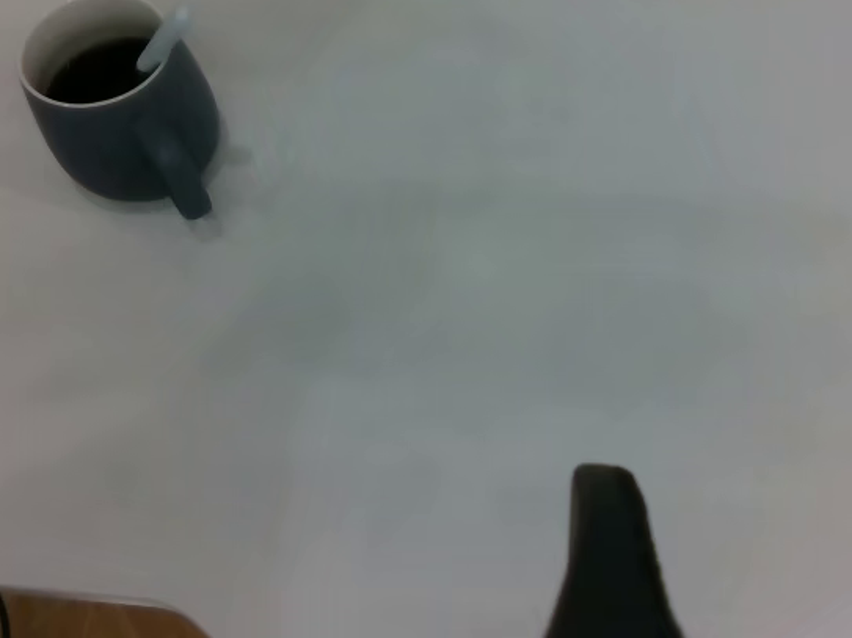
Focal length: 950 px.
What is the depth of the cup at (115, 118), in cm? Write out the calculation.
True span ≈ 9.3 cm
Edges: (52, 150), (202, 75)
Span in pixels = √((202 - 52)² + (150 - 75)²) = 168 px
Distance from the camera = focal length · true span / span in pixels = 950 · 9.3 / 168 = 52.6 cm
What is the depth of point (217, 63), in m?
0.608
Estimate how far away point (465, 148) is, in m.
0.575
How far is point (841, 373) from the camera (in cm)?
50.3
